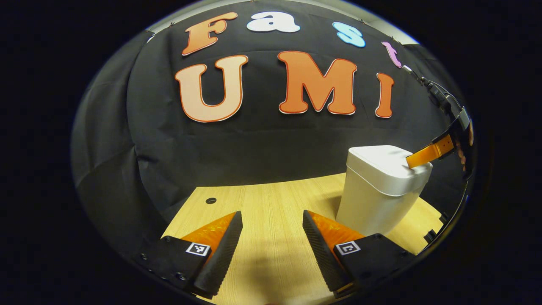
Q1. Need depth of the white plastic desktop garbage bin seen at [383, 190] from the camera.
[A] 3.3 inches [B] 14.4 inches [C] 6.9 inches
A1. [C]

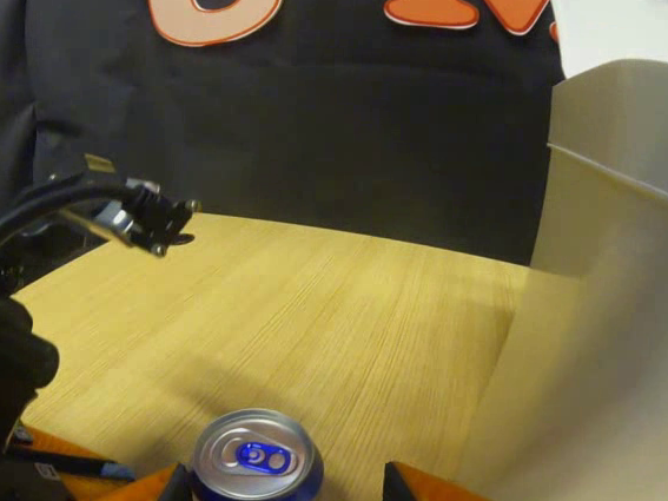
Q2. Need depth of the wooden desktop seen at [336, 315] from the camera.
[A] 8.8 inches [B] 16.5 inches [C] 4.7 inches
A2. [B]

